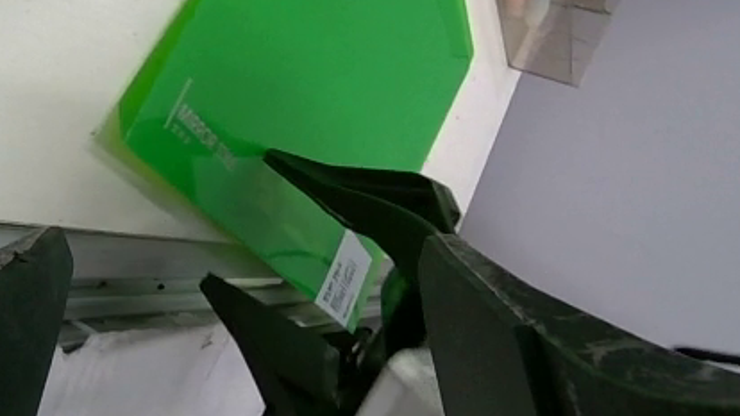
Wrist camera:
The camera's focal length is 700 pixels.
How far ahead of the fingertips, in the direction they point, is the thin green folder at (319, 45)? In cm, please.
~19.1 cm
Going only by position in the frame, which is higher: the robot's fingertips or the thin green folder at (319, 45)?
the thin green folder at (319, 45)
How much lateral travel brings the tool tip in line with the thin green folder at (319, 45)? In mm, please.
right 30 mm
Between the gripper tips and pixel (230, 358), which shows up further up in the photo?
the gripper tips
